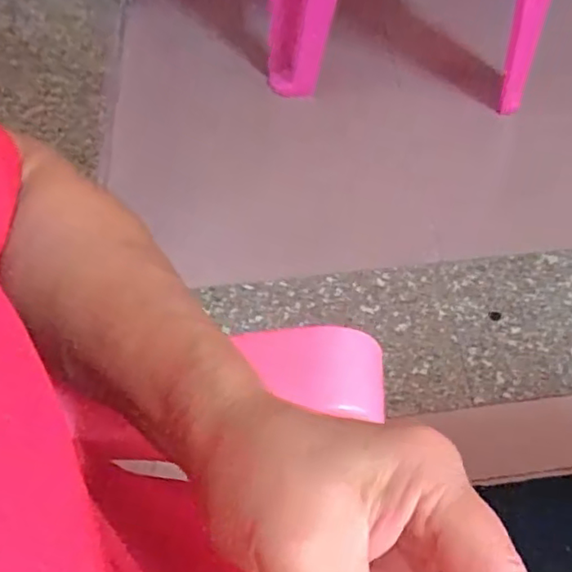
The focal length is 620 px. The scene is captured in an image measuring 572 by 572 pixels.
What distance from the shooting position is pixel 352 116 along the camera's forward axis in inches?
48.67

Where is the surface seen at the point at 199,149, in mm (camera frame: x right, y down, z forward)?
(-175, -287, 1416)

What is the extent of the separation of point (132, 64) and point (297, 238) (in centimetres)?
48.7

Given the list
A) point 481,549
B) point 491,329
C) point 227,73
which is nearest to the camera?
point 481,549

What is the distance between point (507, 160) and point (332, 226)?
40.3 centimetres

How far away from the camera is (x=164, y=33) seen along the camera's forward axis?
1.331m

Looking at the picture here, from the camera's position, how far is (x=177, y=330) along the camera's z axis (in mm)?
238

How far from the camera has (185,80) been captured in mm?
1376

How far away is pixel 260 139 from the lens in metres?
1.345

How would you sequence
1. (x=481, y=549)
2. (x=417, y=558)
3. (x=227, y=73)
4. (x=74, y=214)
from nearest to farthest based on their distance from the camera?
1. (x=481, y=549)
2. (x=417, y=558)
3. (x=74, y=214)
4. (x=227, y=73)

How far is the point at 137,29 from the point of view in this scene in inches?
53.43

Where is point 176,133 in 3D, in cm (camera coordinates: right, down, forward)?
(-22.5, -32.1, 142.9)

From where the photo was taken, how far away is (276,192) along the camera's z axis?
1.417 metres

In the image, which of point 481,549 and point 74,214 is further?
point 74,214

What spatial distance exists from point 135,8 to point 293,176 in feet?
1.492

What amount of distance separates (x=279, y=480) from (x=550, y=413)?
719 mm

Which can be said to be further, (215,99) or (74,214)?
(215,99)

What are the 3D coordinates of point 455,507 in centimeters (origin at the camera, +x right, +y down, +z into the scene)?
(4.9, 6.4, 16.9)

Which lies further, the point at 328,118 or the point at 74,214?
the point at 328,118

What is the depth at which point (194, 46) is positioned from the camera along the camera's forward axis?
1.337 metres

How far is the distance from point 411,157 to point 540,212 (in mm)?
291

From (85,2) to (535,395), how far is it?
1178mm

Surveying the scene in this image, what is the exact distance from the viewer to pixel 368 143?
125.5 cm
